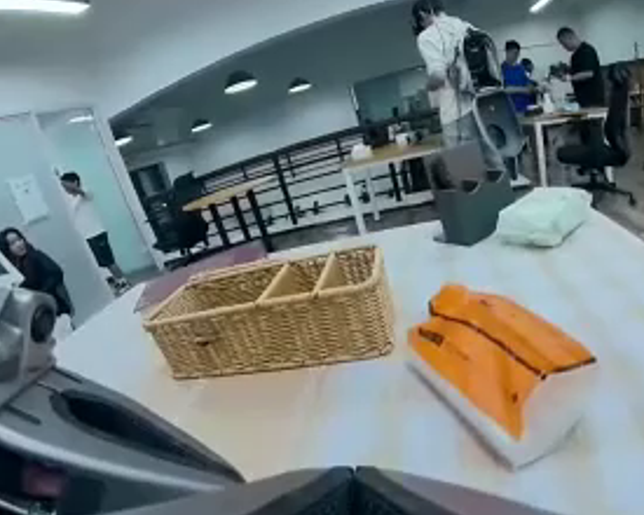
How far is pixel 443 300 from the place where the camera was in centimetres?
29.4

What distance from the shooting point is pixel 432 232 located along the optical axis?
0.693m

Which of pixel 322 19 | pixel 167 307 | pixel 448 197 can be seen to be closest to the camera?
pixel 167 307

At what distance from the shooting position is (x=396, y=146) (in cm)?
294.5

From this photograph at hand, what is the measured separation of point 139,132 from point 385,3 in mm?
3769

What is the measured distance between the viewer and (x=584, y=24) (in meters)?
3.564

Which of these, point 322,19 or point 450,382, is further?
point 322,19

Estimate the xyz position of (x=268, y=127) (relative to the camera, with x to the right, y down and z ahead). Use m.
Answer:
(-0.790, -1.880, 5.045)

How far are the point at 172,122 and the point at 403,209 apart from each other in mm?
3766

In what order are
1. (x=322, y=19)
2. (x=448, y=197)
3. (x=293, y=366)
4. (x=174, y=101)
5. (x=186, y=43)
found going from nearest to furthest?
(x=293, y=366) → (x=448, y=197) → (x=322, y=19) → (x=186, y=43) → (x=174, y=101)

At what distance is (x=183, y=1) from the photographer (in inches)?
139.37

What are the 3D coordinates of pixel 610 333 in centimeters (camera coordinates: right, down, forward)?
(28.2, 7.0, 27.6)

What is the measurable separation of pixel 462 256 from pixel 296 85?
479.2 centimetres

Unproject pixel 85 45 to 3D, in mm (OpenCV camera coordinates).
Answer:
(-3046, -2745, 3861)

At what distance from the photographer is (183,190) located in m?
4.004

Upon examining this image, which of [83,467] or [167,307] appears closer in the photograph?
[83,467]

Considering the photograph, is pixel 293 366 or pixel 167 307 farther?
pixel 167 307

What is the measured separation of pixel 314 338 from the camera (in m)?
0.376

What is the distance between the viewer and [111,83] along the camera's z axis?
4.087 meters

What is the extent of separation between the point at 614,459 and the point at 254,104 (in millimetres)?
5459

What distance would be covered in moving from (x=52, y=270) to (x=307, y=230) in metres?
2.612

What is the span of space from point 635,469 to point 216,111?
569.3 centimetres

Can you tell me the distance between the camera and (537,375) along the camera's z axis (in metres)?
0.192
